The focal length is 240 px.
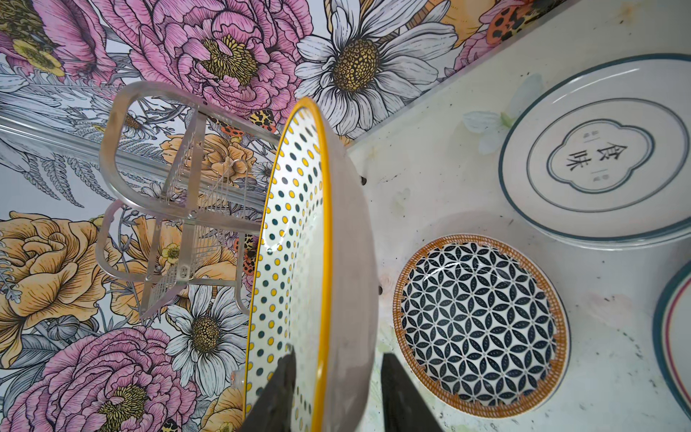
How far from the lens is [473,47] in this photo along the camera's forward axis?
410 mm

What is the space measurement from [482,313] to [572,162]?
0.197m

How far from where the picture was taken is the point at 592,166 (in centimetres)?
26.4

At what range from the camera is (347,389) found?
3.06 inches

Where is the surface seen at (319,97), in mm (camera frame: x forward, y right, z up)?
(507, -40, 258)

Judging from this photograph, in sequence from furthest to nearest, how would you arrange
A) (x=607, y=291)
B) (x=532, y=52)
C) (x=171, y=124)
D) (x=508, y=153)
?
(x=171, y=124), (x=532, y=52), (x=508, y=153), (x=607, y=291)

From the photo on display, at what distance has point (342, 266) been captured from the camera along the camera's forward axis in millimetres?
81

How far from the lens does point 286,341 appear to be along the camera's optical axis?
19.5 cm

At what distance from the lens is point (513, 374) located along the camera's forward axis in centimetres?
28.1

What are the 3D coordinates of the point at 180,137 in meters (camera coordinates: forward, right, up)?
(0.630, -0.412, 0.223)

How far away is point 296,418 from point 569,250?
339 mm

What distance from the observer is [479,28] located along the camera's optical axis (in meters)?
0.382

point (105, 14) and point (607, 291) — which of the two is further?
point (105, 14)

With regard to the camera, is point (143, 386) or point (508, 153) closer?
point (508, 153)

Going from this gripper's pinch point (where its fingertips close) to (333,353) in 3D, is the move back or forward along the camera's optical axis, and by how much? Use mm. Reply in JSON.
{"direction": "back", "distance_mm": 21}

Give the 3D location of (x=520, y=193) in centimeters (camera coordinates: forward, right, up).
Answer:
(30.0, 22.6, 4.1)

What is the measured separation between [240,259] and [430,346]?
0.543 meters

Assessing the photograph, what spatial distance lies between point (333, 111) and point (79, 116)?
0.587 metres

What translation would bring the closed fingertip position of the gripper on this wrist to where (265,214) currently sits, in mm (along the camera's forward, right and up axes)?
(120, -64, 62)

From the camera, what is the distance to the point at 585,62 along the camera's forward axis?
0.999 feet

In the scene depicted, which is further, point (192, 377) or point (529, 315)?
point (192, 377)

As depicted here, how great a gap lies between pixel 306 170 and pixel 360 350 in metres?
0.130

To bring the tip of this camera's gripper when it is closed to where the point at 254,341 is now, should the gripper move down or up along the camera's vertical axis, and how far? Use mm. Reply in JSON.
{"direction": "down", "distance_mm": 37}

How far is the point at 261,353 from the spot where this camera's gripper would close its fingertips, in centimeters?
13.0

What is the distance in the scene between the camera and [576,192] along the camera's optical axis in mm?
269

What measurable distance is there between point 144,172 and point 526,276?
935 millimetres

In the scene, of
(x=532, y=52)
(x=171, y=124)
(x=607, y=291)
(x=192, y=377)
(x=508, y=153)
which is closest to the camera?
(x=607, y=291)
